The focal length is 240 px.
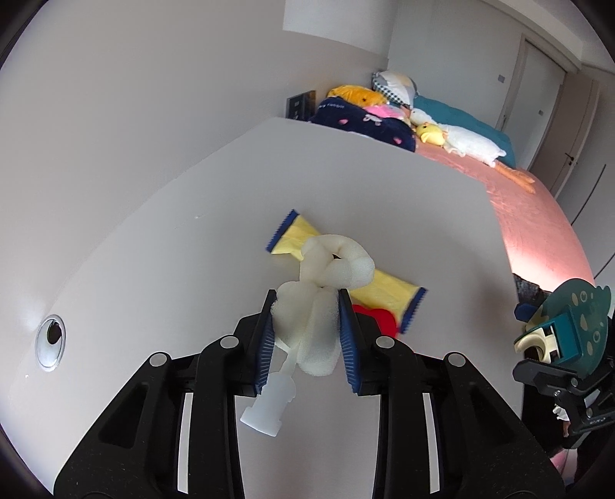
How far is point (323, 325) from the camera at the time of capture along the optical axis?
10.7cm

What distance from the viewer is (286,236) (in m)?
0.219

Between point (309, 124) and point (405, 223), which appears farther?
point (309, 124)

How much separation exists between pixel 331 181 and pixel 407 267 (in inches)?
6.30

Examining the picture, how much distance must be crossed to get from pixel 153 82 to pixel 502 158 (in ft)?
6.633

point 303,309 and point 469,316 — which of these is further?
point 469,316

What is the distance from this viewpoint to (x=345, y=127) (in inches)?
21.44

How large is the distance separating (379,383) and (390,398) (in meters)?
0.013

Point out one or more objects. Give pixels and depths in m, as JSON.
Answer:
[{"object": "white tabletop", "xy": [162, 246], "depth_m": 0.214}]

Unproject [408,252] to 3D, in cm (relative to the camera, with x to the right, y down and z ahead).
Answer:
(10.6, 0.8, 24.4)

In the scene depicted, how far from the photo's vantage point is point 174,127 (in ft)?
0.826

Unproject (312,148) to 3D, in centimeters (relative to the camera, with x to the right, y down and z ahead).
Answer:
(0.4, -16.7, 38.7)

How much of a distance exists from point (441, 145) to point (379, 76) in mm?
746

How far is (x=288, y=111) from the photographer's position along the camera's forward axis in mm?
522

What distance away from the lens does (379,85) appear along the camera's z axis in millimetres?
1443

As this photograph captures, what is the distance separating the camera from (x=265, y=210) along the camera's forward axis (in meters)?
0.265

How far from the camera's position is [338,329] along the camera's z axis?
0.110 metres

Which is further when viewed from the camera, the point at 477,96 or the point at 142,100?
the point at 477,96
